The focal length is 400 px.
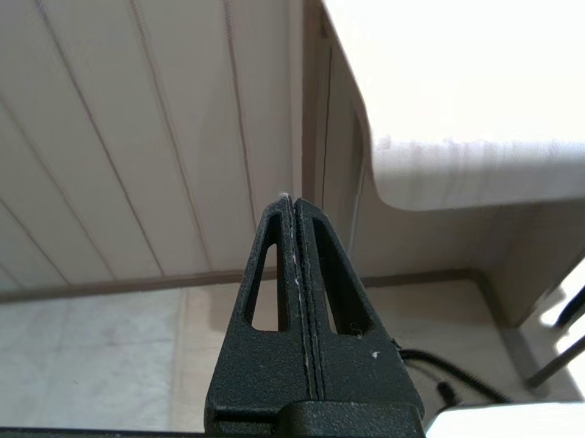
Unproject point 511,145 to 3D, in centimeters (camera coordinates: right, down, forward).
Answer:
(13.3, -4.5, 25.4)

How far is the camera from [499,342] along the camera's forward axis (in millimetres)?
1105

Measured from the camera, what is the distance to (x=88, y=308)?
1.164 meters

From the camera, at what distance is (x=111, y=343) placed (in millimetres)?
1096

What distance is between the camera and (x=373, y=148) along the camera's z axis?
250 mm

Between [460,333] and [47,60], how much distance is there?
45.27 inches

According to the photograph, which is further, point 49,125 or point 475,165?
point 49,125

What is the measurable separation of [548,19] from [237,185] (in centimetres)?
66.1

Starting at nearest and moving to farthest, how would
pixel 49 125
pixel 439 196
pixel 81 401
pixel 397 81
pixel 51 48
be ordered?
1. pixel 397 81
2. pixel 439 196
3. pixel 51 48
4. pixel 49 125
5. pixel 81 401

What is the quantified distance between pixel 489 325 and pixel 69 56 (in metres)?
1.179

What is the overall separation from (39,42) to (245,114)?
1.112 ft

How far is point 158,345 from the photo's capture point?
1.092m

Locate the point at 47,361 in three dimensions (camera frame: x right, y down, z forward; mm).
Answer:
(-700, 407, 1064)

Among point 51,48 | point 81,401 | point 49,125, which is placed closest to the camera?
point 51,48

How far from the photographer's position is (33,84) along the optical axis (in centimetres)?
62.0

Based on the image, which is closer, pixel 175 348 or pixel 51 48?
pixel 51 48

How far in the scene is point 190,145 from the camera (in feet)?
2.499

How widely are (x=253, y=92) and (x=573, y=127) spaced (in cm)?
51.2

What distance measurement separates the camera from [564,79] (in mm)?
245

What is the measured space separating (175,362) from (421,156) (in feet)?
3.278

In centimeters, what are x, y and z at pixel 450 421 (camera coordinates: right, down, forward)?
(22.9, 29.7, 59.1)

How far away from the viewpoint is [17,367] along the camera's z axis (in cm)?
105.3
